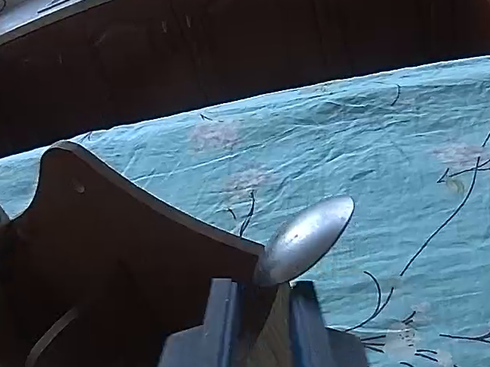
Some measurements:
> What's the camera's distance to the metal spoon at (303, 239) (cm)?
Approximately 12.5 cm.
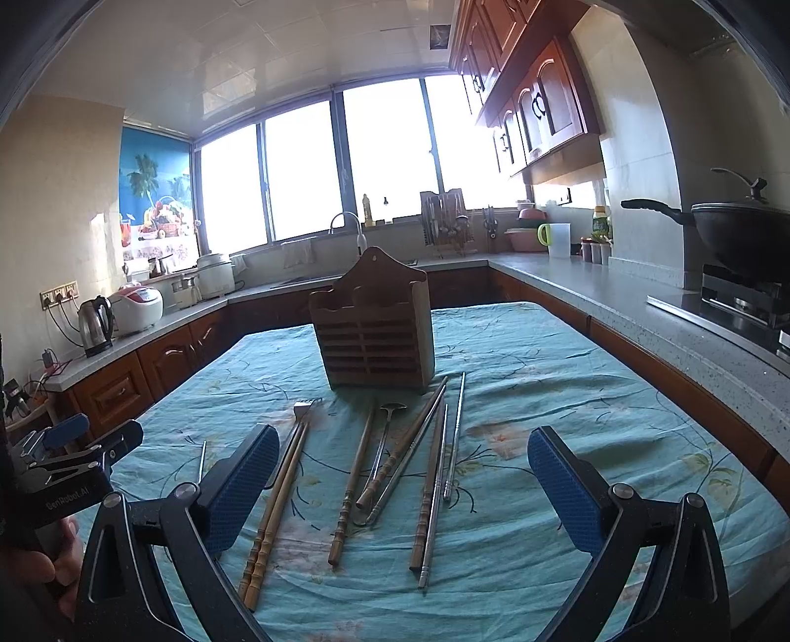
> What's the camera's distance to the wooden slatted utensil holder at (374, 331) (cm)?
Approximately 37.5 cm.
